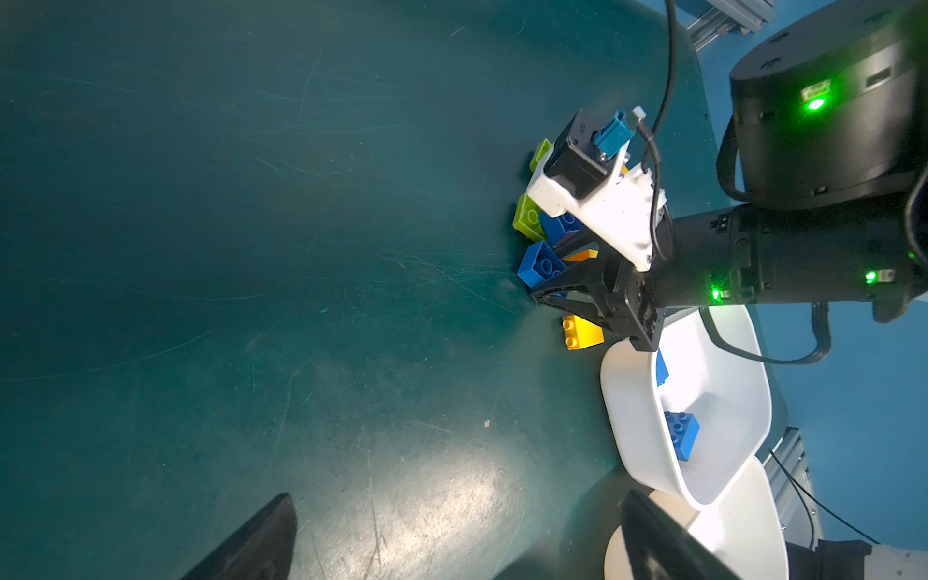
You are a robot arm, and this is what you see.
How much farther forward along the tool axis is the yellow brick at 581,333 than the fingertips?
About 20.9 centimetres along the axis.

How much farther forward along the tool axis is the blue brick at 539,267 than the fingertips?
About 21.5 centimetres along the axis.

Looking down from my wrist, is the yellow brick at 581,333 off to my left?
no

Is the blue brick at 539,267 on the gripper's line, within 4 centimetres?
no

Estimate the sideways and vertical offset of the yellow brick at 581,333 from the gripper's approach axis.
Shift 12.2 centimetres right and 6.7 centimetres down.

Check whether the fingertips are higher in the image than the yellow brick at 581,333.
No.

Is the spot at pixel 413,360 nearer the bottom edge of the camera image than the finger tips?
No.

